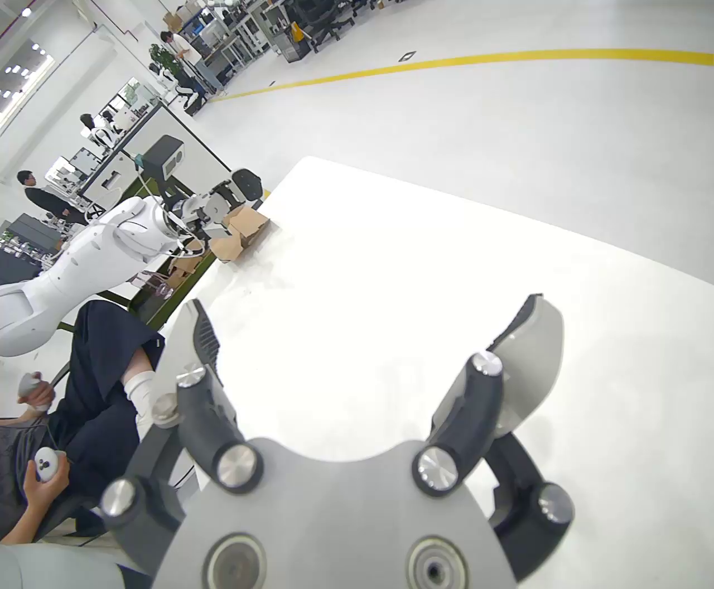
Input: i need the depth for the spot at (82, 59)
Output: 4.30 m, roughly.
Input: How far away does the carton @ (244, 233) sit from the point where this was shot?
Output: Roughly 0.60 m.
Input: Find the distance between the spot at (487, 187) and the camera.
Output: The camera is 1.14 m from the spot at (487, 187).
Input: Which is the closer of the two, the spot at (293, 81) or the spot at (468, 71)?
Output: Should be the spot at (468, 71).
